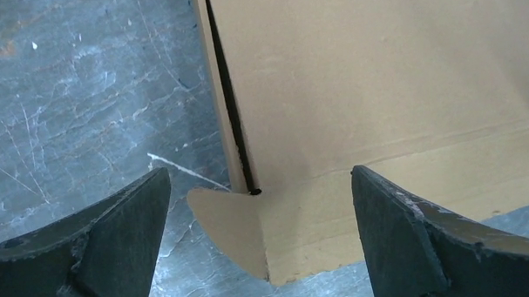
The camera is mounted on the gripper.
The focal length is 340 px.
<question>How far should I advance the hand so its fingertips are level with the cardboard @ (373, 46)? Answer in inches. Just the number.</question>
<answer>4.0</answer>
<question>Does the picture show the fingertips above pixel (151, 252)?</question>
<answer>Yes.</answer>
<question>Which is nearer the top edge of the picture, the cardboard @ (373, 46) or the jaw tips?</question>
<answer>The cardboard @ (373, 46).</answer>
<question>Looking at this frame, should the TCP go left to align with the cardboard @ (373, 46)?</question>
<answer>No.</answer>
